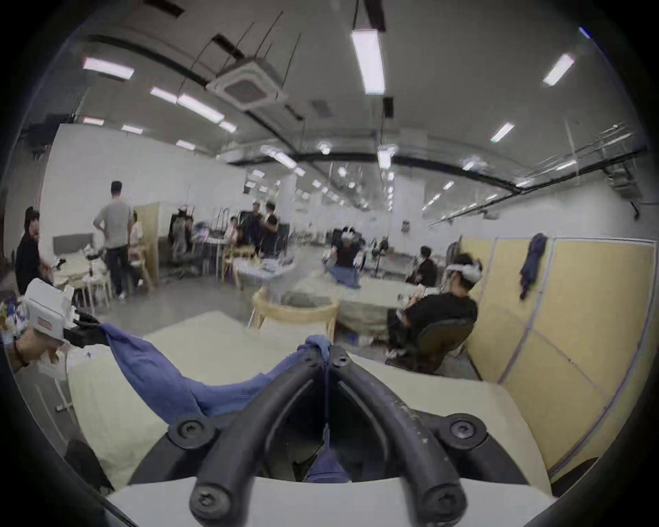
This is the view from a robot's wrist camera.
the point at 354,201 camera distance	7705 mm
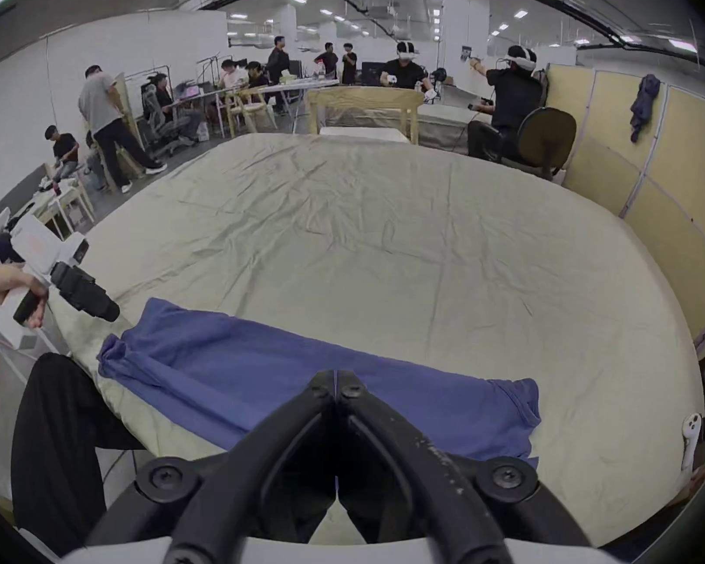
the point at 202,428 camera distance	209 mm
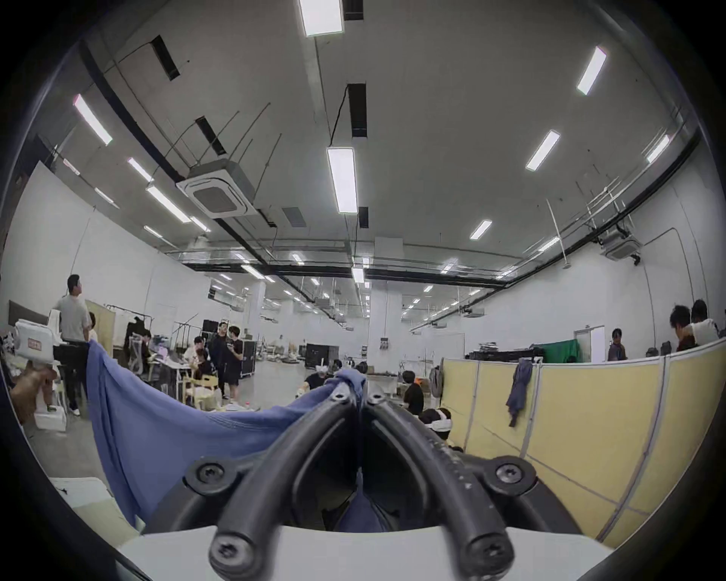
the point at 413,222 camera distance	6352 mm
